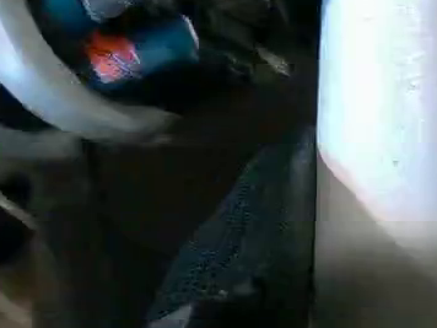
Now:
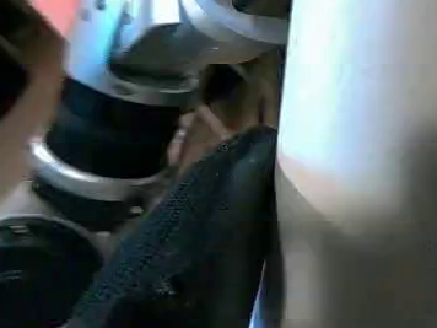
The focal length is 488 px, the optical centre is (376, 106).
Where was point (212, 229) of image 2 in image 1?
on the gripper
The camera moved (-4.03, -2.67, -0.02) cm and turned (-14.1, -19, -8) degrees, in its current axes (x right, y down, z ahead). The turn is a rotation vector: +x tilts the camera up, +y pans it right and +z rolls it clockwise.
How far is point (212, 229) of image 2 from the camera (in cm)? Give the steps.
Same point in image 1: it moves with the camera, so can't triangulate
Estimated depth: about 6.7 cm
